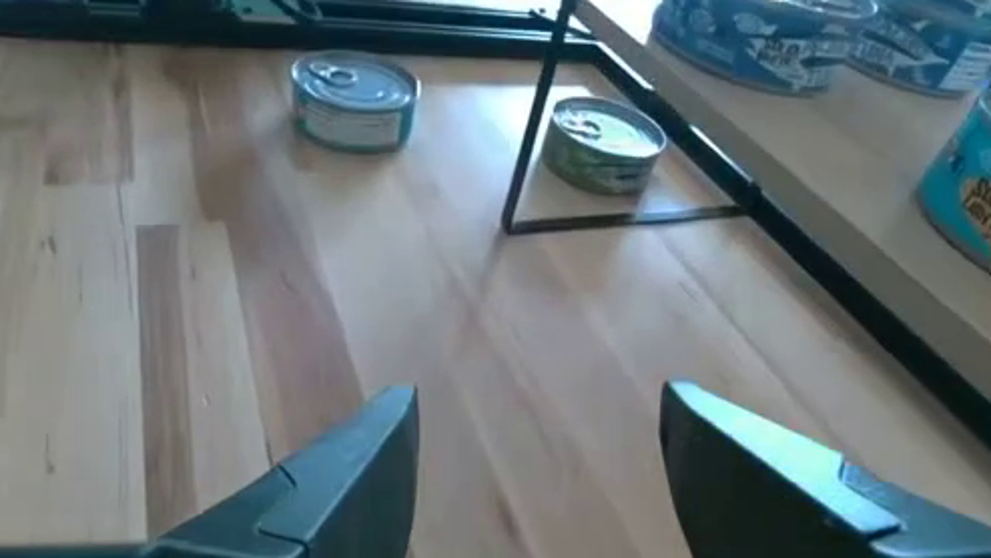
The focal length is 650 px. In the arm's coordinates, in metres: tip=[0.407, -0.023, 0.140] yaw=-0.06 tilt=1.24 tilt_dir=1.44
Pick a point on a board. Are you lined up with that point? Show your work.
Board: at (917, 267)
Going straight down, the gripper lands: below the picture
Offset right in the picture ≈ 0.115 m
Offset up in the picture ≈ 0.076 m
Picture right, in the arm's axes = (cos(yaw), sin(yaw)) = (cos(-0.06), sin(-0.06)) = (0.998, -0.060)
Picture up, in the arm's axes = (-sin(yaw), cos(yaw)) = (0.060, 0.998)
Move = offset right × picture right + offset up × picture up = 0.115 × (0.998, -0.060) + 0.076 × (0.060, 0.998) = (0.119, 0.069) m
Target = tip + move = (0.407, -0.023) + (0.119, 0.069) = (0.526, 0.046) m
Length of the move = √(0.119² + 0.069²) = 0.138 m
Lined up (within 0.02 m)? 0.138 ≥ 0.02, so no
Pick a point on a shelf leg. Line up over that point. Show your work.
Shelf leg: at (536, 119)
Going straight down, the gripper lands: below the picture
Offset right in the picture ≈ 0.030 m
Offset up in the picture ≈ 0.272 m
Picture right, in the arm's axes = (cos(yaw), sin(yaw)) = (cos(-0.06), sin(-0.06)) = (0.998, -0.060)
Picture up, in the arm's axes = (-sin(yaw), cos(yaw)) = (0.060, 0.998)
Move = offset right × picture right + offset up × picture up = 0.030 × (0.998, -0.060) + 0.272 × (0.060, 0.998) = (0.046, 0.270) m
Target = tip + move = (0.407, -0.023) + (0.046, 0.270) = (0.453, 0.247) m
Length of the move = √(0.046² + 0.270²) = 0.274 m
Lined up to begin with (within 0.02 m)? 0.274 ≥ 0.02, so no
